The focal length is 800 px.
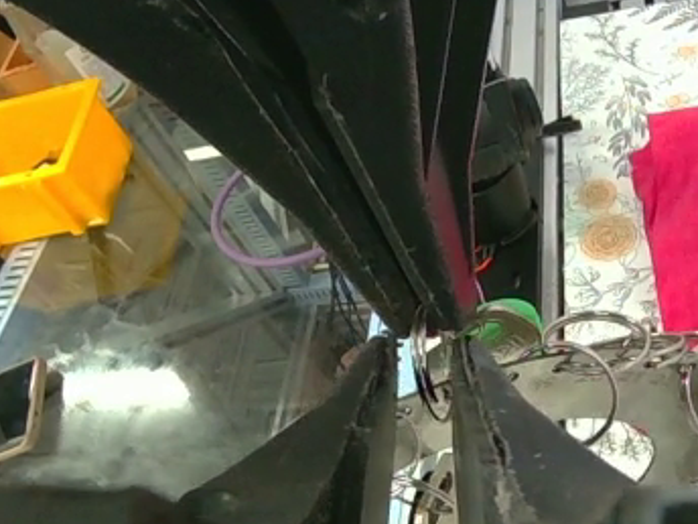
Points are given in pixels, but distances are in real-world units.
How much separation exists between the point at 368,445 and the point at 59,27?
0.206 ft

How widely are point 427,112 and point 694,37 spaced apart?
0.57 meters

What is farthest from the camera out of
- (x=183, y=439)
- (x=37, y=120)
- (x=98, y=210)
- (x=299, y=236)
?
(x=37, y=120)

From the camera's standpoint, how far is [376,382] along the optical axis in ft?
0.39

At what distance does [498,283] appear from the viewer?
0.53 meters

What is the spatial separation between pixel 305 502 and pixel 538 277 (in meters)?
0.46

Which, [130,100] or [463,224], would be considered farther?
[130,100]

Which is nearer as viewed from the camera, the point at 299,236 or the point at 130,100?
the point at 299,236

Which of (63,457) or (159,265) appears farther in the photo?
(159,265)

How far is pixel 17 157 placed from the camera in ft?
2.65

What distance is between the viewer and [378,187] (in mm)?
121

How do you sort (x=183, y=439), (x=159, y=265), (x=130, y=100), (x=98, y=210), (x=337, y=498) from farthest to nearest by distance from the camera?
(x=130, y=100) → (x=98, y=210) → (x=159, y=265) → (x=183, y=439) → (x=337, y=498)

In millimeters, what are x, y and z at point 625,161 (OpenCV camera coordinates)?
(201, -73, 560)

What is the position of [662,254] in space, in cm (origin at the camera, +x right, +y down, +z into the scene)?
(19.7, -0.4, 48.2)

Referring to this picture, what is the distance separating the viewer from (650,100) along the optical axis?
58.8 cm

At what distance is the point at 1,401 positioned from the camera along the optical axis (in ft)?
2.04

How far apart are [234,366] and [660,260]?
11.86 inches

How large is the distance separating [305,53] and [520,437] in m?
0.06

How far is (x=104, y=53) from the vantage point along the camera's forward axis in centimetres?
10.3

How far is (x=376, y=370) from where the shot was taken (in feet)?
0.40

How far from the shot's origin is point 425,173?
0.13 m

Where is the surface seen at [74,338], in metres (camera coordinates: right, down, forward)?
(-0.218, 0.061, 0.658)

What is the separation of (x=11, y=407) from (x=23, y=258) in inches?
7.05
